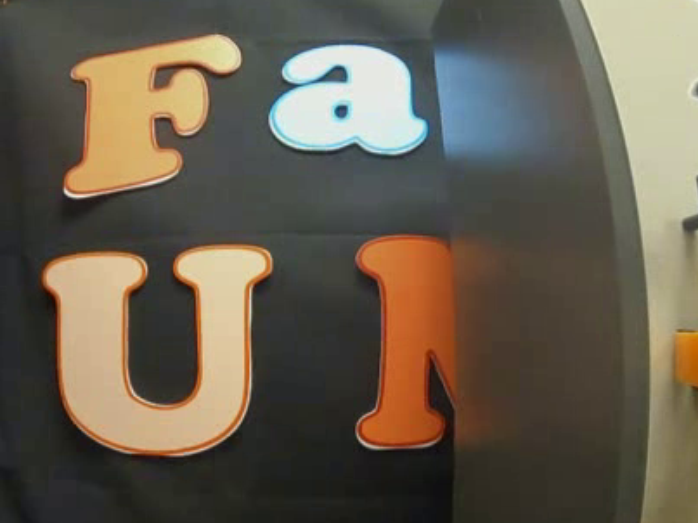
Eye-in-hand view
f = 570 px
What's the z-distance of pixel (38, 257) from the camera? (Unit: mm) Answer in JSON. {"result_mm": 708}
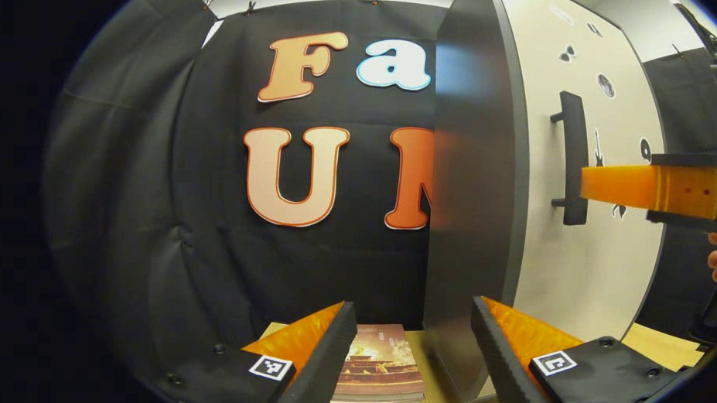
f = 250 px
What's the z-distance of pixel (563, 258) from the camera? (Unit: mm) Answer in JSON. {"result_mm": 187}
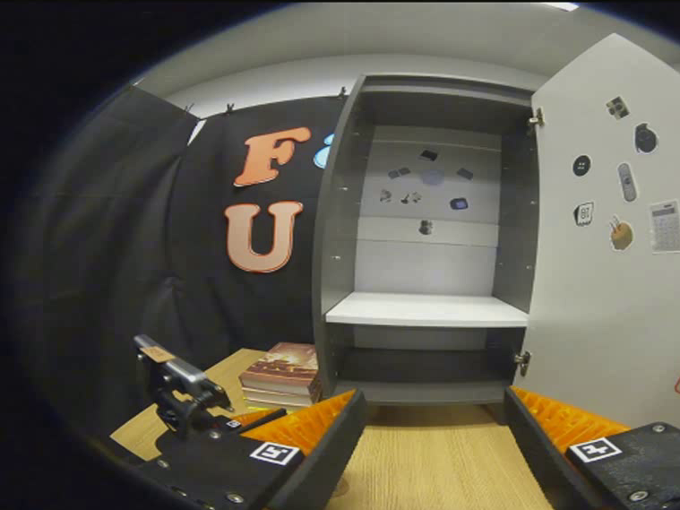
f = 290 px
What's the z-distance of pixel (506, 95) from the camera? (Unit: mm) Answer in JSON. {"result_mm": 216}
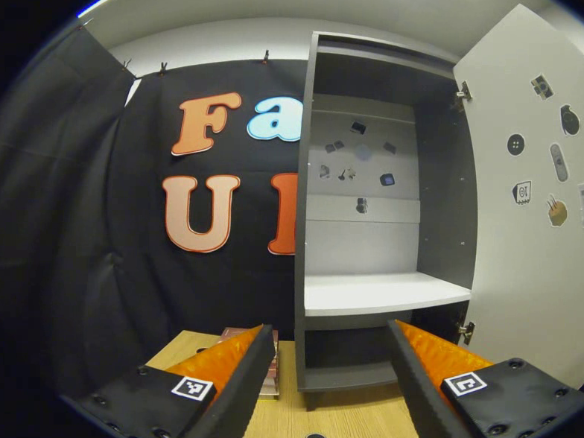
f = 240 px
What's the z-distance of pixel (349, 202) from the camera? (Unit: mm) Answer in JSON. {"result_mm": 630}
